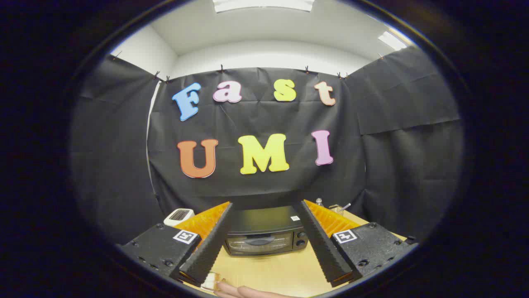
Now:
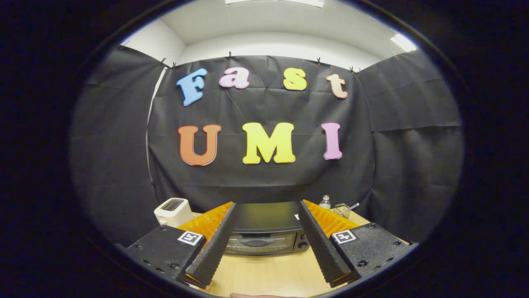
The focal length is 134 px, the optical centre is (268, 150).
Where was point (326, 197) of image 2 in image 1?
[319, 200]
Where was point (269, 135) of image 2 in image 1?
[263, 147]
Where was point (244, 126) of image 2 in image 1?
[239, 139]
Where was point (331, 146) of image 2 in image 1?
[322, 153]
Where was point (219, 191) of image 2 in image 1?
[221, 200]
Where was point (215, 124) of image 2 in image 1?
[212, 138]
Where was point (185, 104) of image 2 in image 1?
[182, 119]
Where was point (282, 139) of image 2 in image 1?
[275, 149]
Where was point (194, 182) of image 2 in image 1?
[196, 193]
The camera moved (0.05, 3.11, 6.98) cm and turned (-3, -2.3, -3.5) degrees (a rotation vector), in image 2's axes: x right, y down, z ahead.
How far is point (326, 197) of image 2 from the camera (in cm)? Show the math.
Same point in image 1: (319, 200)
Lens distortion: too large to triangulate
Estimated depth ≈ 59.0 cm
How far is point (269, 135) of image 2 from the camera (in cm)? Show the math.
Same point in image 1: (263, 147)
Lens distortion: small
Without the rotation = (263, 147) rotated by (3, 2.3, 3.5) degrees = (269, 140)
Shift in y = 140 - 135 = 5 px, too small to triangulate
Estimated depth ≈ 85.2 cm
